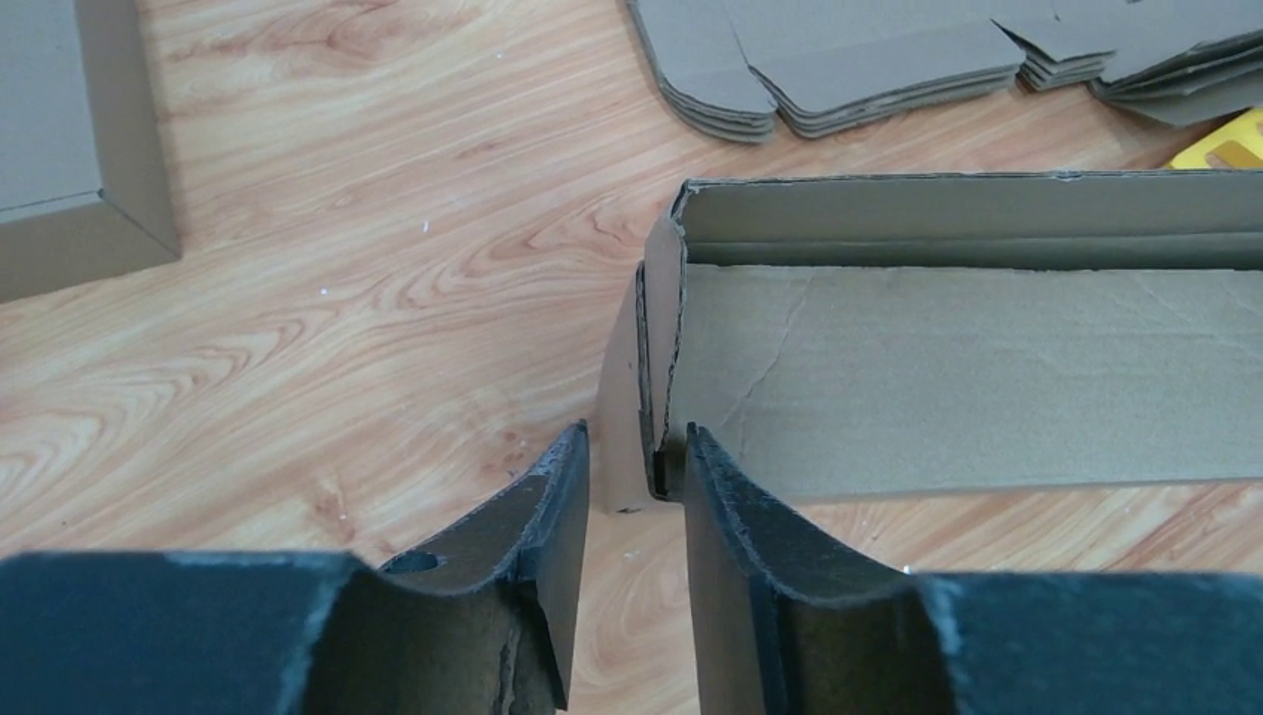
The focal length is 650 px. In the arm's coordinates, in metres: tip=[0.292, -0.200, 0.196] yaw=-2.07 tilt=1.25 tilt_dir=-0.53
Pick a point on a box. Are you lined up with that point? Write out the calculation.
Box: pixel (918, 334)
Going straight down, the gripper lands at: (637, 438)
Error right in the image ≈ 0.074 m
Error up in the image ≈ 0.030 m
Image right, in the arm's axes = (cos(yaw), sin(yaw)) = (cos(-2.07), sin(-2.07)) = (-0.479, -0.878)
Image up, in the arm's axes = (-sin(yaw), cos(yaw)) = (0.878, -0.479)
Move = error right * image right + error up * image up = 0.074 * (-0.479, -0.878) + 0.030 * (0.878, -0.479) = (-0.009, -0.079) m
Target = tip + move = (0.292, -0.200) + (-0.009, -0.079) = (0.283, -0.279) m
Length of the move = sqrt((-0.009)^2 + (-0.079)^2) = 0.080 m
Lined up (within 0.02 m)? 0.080 >= 0.02, so no
